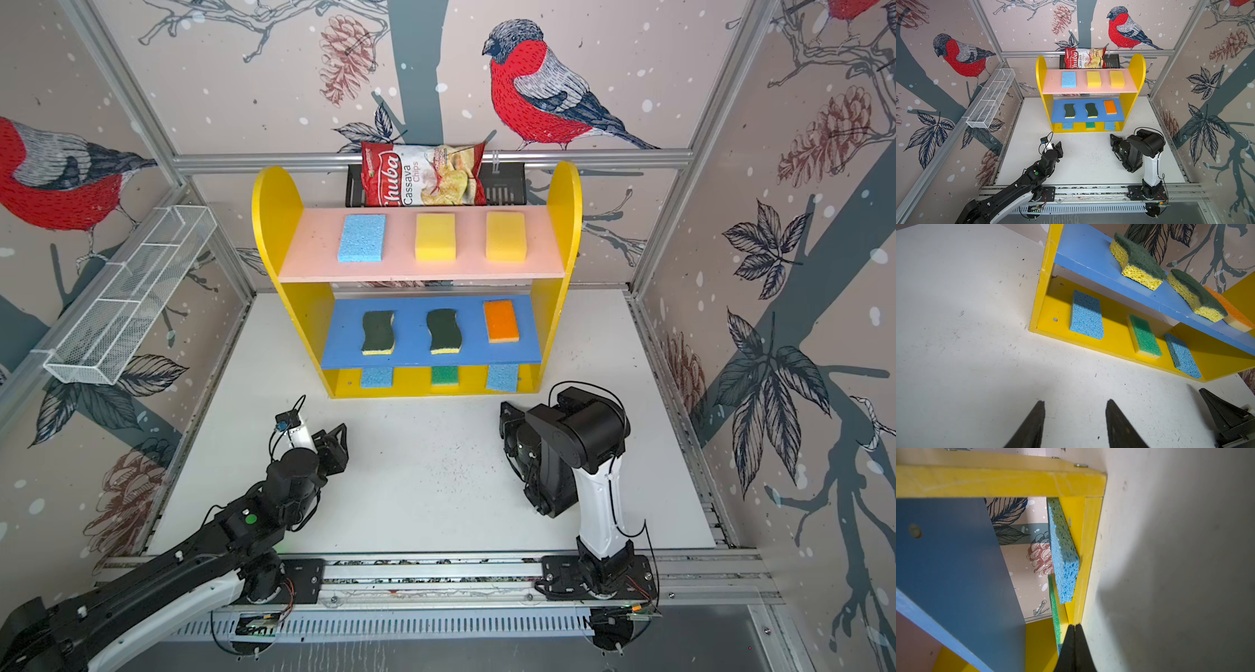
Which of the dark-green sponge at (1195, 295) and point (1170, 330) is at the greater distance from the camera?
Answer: point (1170, 330)
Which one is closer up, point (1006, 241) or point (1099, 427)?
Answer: point (1099, 427)
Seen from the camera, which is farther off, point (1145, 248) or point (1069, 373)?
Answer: point (1145, 248)
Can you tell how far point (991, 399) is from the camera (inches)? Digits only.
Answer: 6.3
